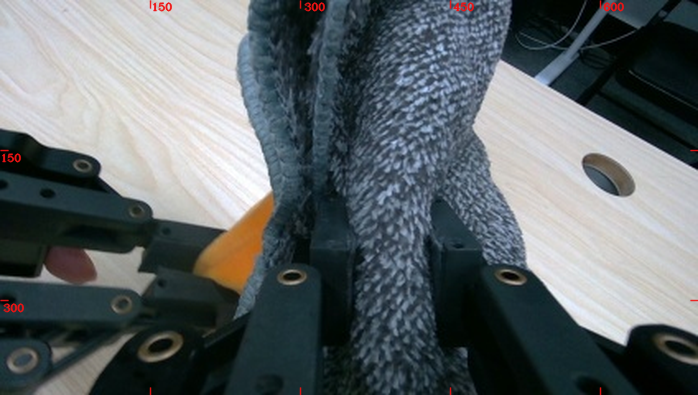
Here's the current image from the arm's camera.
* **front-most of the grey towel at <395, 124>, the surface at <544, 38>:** the grey towel at <395, 124>
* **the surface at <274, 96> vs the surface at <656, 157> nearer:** the surface at <274, 96>
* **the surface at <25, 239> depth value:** 4.4 in
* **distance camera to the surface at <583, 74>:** 64.6 in
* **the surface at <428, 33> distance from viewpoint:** 3.2 in
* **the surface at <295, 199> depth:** 3.6 in
